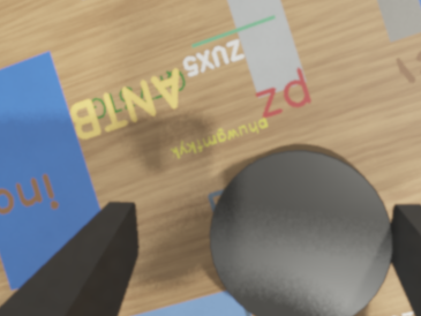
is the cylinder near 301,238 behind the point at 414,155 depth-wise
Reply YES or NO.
NO
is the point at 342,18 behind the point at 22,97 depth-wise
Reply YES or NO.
NO
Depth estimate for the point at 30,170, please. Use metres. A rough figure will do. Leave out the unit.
0.17
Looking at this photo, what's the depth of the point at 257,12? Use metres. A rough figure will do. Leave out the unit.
0.15
